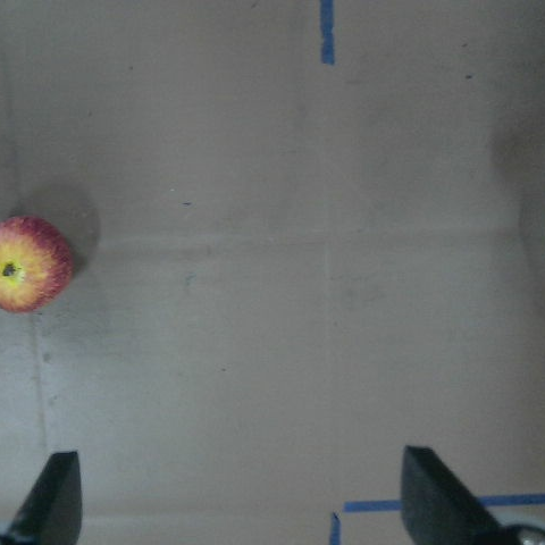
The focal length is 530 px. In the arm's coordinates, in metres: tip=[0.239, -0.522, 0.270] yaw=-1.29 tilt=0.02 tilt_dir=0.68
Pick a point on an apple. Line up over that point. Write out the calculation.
Apple: pixel (23, 258)
Spot straight below the gripper: (219, 316)
Gap right in the picture ≈ -0.136 m
Gap up in the picture ≈ 0.054 m
Picture right, in the arm's axes = (cos(yaw), sin(yaw)) = (cos(-1.29), sin(-1.29)) = (0.277, -0.961)
Picture up, in the arm's axes = (-sin(yaw), cos(yaw)) = (0.961, 0.277)
Move = gap right × picture right + gap up × picture up = -0.136 × (0.277, -0.961) + 0.054 × (0.961, 0.277) = (0.014, 0.146) m
Target = tip + move = (0.239, -0.522) + (0.014, 0.146) = (0.253, -0.376) m
Distance to move = √(0.014² + 0.146²) = 0.147 m
Lined up before moving (within 0.02 m)? 0.147 ≥ 0.02, so no
